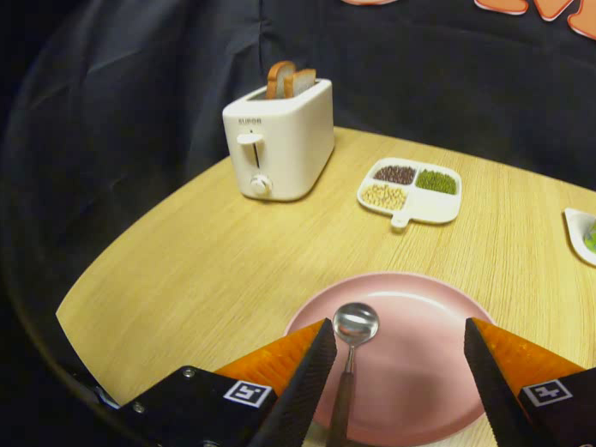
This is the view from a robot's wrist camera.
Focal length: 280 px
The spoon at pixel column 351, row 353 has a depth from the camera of 24cm.
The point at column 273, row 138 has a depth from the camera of 37cm.
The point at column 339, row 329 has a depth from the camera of 25cm.
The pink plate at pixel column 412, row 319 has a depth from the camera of 26cm.
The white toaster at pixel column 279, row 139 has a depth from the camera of 37cm.
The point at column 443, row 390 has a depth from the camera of 19cm.
